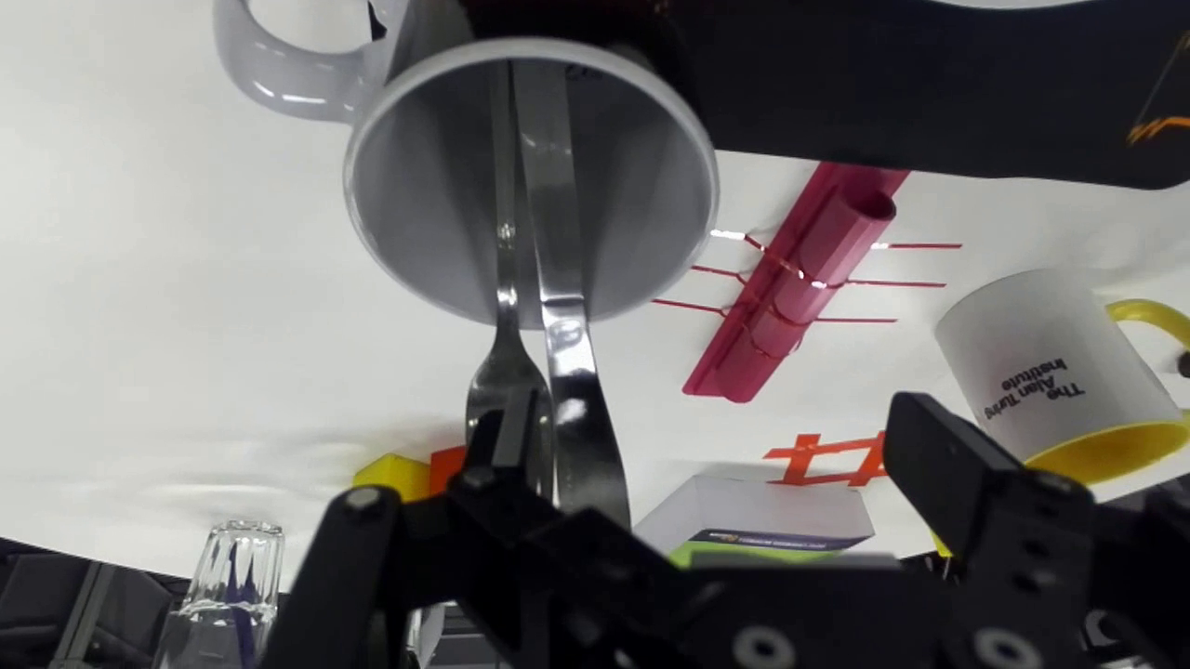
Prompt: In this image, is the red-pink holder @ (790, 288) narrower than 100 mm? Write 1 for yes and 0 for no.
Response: 1

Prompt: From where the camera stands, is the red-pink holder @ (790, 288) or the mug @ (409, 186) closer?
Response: The mug

